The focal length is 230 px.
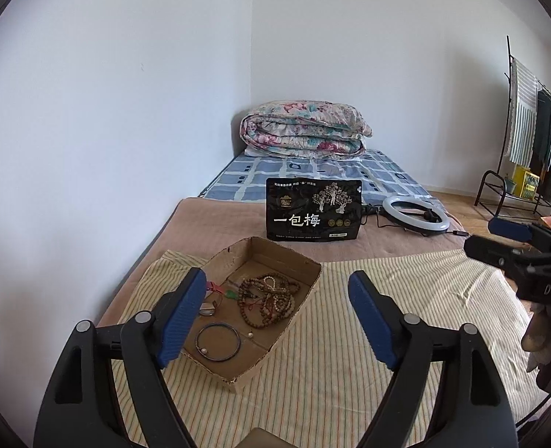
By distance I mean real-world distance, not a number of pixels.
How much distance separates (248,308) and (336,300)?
6.26 inches

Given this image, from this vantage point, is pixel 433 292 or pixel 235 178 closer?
pixel 433 292

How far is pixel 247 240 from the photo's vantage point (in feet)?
1.466

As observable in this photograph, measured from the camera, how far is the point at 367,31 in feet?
3.631

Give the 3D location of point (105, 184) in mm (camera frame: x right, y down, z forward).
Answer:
(-329, -72, 342)

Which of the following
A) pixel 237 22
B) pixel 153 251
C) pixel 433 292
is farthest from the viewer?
pixel 237 22

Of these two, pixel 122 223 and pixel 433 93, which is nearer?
pixel 122 223

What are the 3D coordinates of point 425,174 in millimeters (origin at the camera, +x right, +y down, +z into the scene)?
(1342, -425, 1661)

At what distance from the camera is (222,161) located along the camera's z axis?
1060 mm

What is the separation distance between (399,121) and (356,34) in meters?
0.762

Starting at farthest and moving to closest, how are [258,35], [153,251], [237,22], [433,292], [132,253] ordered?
[258,35], [237,22], [153,251], [132,253], [433,292]

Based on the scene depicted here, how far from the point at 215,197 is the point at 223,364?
0.603m

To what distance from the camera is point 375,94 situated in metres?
1.383

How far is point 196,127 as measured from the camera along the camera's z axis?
2.360 feet

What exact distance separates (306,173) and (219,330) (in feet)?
2.675

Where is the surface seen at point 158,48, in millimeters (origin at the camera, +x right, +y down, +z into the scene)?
(-299, -440, 386)

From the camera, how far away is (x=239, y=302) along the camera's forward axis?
14.64 inches

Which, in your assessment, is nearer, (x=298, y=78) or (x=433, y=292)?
(x=433, y=292)

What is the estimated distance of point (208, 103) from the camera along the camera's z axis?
781 mm

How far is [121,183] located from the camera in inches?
15.46

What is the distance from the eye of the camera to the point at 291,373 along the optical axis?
0.897 feet

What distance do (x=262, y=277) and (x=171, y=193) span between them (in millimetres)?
390

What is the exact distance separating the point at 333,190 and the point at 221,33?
88.4cm
